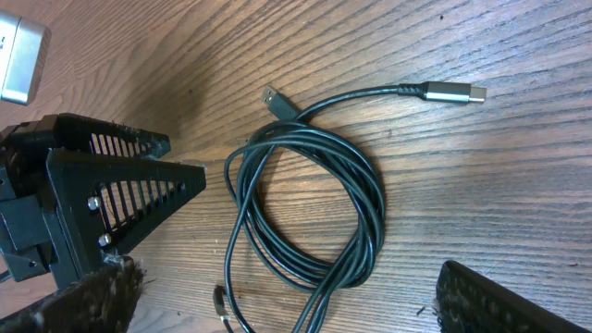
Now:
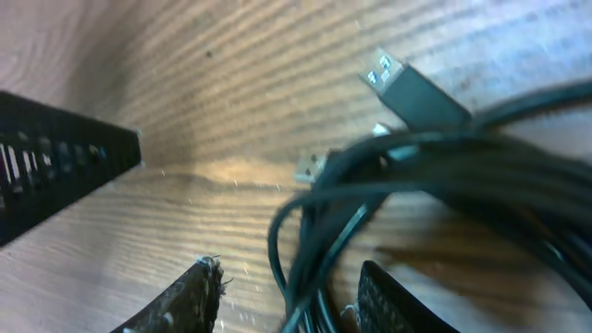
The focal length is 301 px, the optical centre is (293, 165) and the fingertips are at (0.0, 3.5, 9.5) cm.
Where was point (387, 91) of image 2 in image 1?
[270, 105]
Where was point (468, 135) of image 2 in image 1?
[289, 122]
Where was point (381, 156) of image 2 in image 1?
[267, 132]
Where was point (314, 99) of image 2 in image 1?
[244, 112]
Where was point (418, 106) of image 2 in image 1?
[281, 111]
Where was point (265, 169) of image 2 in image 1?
[226, 150]
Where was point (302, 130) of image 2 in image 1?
[241, 128]
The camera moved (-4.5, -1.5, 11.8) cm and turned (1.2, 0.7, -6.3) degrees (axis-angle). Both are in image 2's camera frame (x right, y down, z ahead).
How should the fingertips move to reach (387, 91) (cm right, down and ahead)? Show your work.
Match in image 1: (270, 105)
Lens distortion: small
With the camera's turn undone = (270, 105) rotated by (-1.2, -0.7, 6.3) degrees = (273, 109)
Shift in x = 273 - 387 = -114 px
Pixels from centre = 273 - 293 = -20 px
Depth = (focal length * move right - pixels from centre * move ahead) / shift = (301 * (-4.5) - (-20) * 11.8) / (-114) = (-1354.5 - (-236)) / (-114) = -1118.5 / (-114) = 9.8 cm
Right of the camera = (x - centre x) * depth / focal length = (387 - 293) * 9.8 / 301 = 3.1 cm
Down from the camera = (y - centre y) * depth / focal length = (91 - 165) * 9.8 / 301 = -2.4 cm
From the fingertips = (right, down, depth) - fingertips = (3.1, -2.4, 9.8) - (0.0, 3.5, 9.5) = (3.1, -5.9, 0.3) cm
Between the fingers? no
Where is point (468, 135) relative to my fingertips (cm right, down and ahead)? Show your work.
Match in image 1: (289, 122)
Lens distortion: small
With the camera's turn undone = (289, 122) rotated by (-1.2, -0.7, 6.3) degrees = (290, 128)
Shift in x = 290 - 468 = -178 px
Pixels from centre = 290 - 293 = -3 px
Depth = (focal length * move right - pixels from centre * move ahead) / shift = (301 * (-4.5) - (-3) * 11.8) / (-178) = (-1354.5 - (-35.4)) / (-178) = -1319.1 / (-178) = 7.4 cm
Right of the camera = (x - centre x) * depth / focal length = (468 - 293) * 7.4 / 301 = 4.3 cm
Down from the camera = (y - centre y) * depth / focal length = (135 - 165) * 7.4 / 301 = -0.7 cm
From the fingertips = (right, down, depth) - fingertips = (4.3, -0.7, 7.4) - (0.0, 3.5, 9.5) = (4.3, -4.2, -2.1) cm
Between the fingers? no
